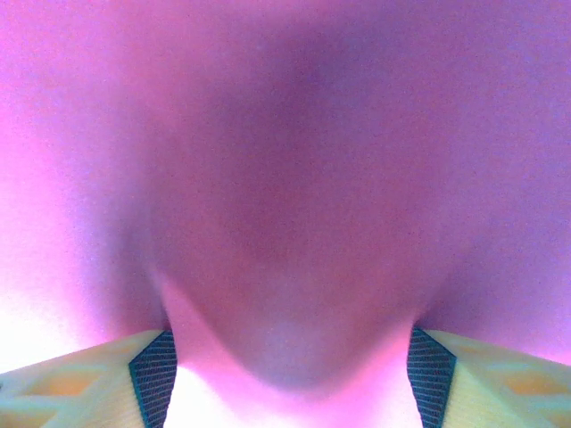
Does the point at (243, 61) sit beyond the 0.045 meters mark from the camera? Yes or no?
yes
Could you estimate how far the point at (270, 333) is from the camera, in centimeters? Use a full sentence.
Looking through the camera, the point at (270, 333) is about 9.3 centimeters away.
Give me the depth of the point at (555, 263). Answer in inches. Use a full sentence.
The point at (555, 263) appears at a camera distance of 3.3 inches.
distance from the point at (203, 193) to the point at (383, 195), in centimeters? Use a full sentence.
As the crow flies, the point at (203, 193) to the point at (383, 195) is 4.0 centimeters.
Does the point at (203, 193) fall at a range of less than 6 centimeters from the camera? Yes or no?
no
